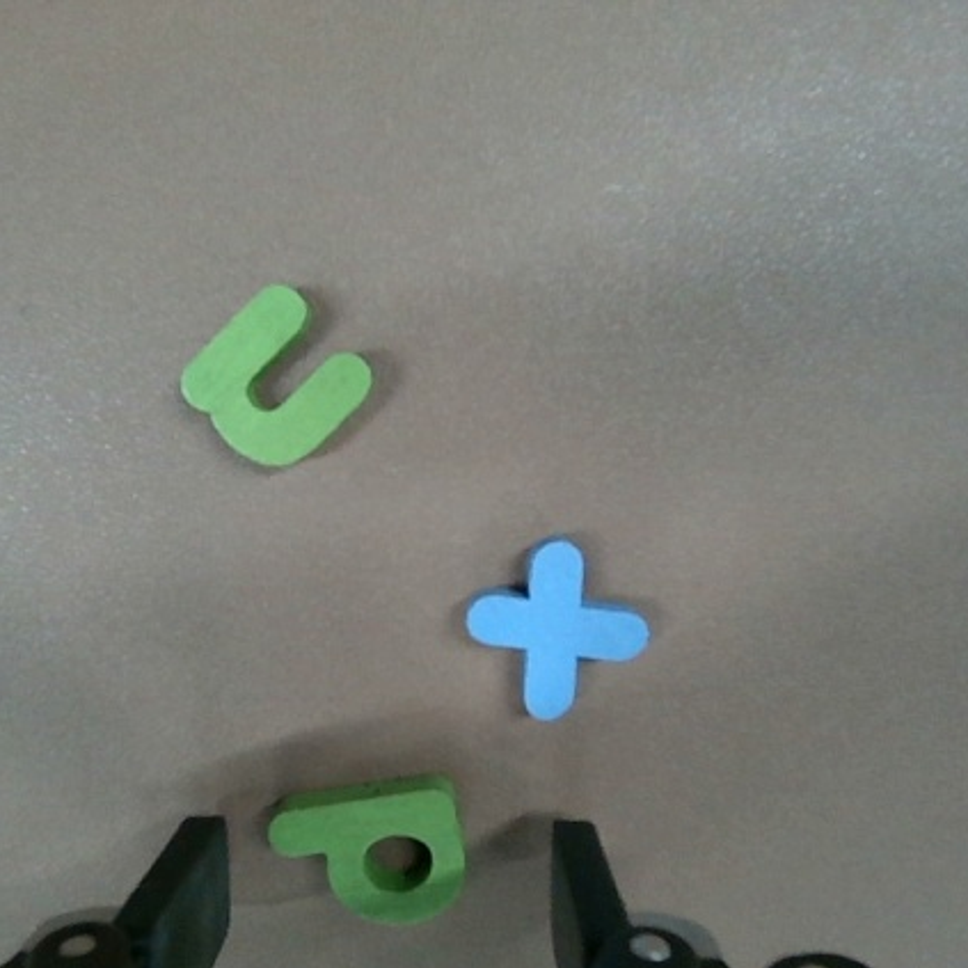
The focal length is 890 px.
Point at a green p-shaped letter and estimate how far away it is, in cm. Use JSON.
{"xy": [339, 824], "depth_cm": 14.9}
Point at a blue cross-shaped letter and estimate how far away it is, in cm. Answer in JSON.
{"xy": [564, 630], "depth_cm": 14.4}
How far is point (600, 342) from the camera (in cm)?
14.4
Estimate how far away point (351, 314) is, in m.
0.143
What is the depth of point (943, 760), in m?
0.158
